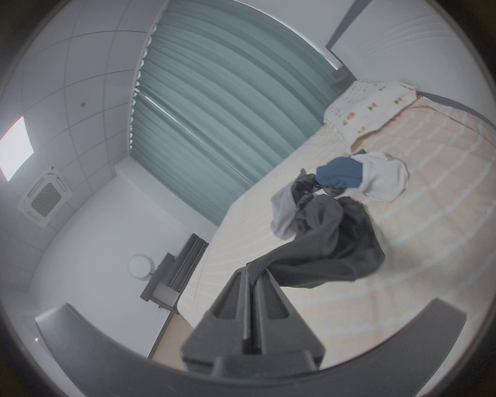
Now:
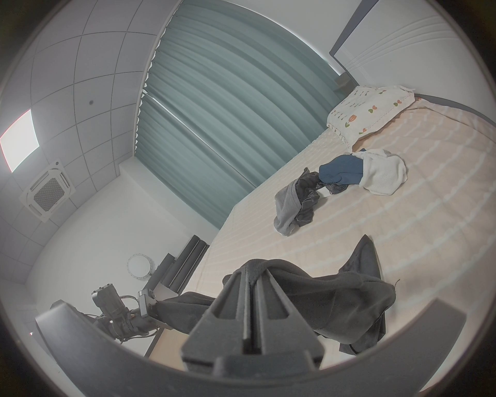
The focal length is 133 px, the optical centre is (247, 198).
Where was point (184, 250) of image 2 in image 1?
[184, 249]
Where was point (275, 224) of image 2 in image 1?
[272, 228]
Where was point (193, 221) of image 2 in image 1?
[192, 219]
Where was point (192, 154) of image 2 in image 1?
[188, 152]
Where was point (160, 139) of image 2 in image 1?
[155, 138]
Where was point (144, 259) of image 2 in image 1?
[144, 260]
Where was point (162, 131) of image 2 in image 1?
[156, 130]
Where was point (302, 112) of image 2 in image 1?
[298, 107]
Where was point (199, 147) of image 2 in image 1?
[194, 145]
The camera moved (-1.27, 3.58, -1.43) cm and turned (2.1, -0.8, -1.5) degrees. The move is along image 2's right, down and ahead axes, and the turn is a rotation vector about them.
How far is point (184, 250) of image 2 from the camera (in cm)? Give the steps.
Same point in image 1: (184, 249)
Lens distortion: too large to triangulate
Depth by eye ≈ 244.9 cm
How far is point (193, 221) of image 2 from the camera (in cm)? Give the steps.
Same point in image 1: (192, 219)
Lens distortion: small
Corrected for the turn = (192, 219) rotated by (-2.1, 0.8, 1.5) degrees = (193, 222)
Disparity in y = 222 - 221 = 1 px, too small to triangulate
Depth by eye ≈ 285.8 cm
